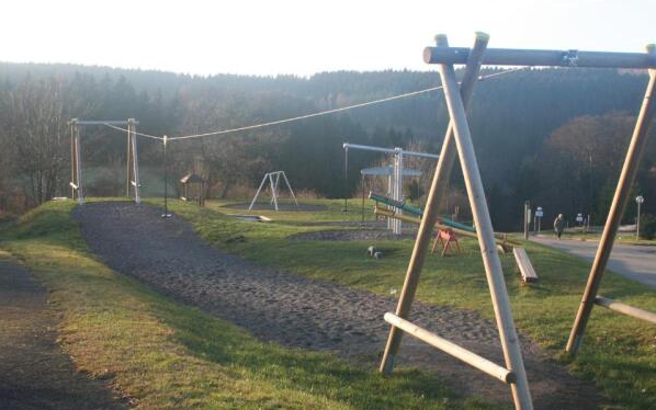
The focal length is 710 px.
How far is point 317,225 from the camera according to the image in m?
30.2

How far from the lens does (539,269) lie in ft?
51.1

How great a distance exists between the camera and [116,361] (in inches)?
277

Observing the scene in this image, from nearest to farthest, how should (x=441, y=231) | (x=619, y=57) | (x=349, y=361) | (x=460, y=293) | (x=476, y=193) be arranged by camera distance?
(x=476, y=193), (x=619, y=57), (x=349, y=361), (x=460, y=293), (x=441, y=231)

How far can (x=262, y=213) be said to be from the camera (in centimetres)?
3705

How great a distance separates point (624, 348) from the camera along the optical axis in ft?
29.6

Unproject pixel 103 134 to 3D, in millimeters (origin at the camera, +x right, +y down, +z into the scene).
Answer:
(-19259, -6073, 61495)

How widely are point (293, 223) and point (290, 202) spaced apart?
13.6 meters

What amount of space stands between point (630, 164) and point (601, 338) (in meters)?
3.02

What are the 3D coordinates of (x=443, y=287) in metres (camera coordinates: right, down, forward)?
(2.30, 1.65, 14.21)

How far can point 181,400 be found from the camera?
226 inches

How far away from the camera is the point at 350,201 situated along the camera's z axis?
154 ft

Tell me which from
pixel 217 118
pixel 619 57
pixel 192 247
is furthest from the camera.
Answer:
pixel 217 118

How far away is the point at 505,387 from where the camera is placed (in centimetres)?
740

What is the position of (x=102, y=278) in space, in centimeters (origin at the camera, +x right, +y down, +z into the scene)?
(-439, 144, 1395)

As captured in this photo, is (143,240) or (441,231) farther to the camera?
(143,240)

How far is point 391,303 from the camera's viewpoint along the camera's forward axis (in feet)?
42.6

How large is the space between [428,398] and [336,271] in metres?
9.57

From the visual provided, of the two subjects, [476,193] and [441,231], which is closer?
[476,193]

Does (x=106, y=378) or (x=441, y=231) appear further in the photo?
(x=441, y=231)

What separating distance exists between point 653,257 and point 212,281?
15935 mm

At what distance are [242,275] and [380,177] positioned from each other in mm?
38837

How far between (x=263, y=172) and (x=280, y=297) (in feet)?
157
